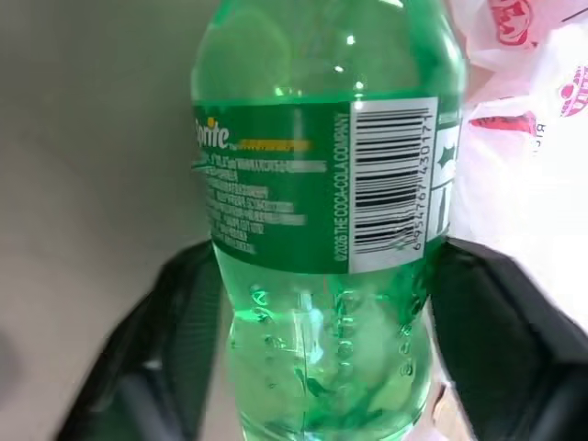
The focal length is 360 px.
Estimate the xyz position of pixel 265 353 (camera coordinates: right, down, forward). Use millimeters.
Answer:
(-6, 32, 89)

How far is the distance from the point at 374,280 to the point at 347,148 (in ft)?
0.095

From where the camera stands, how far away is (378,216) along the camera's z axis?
6.9 centimetres

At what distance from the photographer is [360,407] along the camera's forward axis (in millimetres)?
93

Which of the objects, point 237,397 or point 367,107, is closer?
point 367,107

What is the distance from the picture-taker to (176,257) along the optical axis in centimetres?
7.9

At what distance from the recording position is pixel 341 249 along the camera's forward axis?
0.070 m

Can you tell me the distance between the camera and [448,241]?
0.277 ft

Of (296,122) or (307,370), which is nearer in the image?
(296,122)

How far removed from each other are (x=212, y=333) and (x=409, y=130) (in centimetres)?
6.3

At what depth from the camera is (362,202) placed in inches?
2.63

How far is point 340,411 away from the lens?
0.093 m

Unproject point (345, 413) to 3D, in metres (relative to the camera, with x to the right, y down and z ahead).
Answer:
(0.015, 0.050, 0.093)

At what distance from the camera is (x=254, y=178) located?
0.220ft

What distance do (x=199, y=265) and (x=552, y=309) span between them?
0.067m

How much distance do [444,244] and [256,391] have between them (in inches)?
2.42

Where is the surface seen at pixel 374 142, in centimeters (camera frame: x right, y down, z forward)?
(1.5, -1.4, 6.3)

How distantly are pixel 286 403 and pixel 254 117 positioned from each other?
7.3 cm

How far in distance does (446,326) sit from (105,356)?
0.073 meters

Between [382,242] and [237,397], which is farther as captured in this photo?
[237,397]

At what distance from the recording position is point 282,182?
0.065 meters
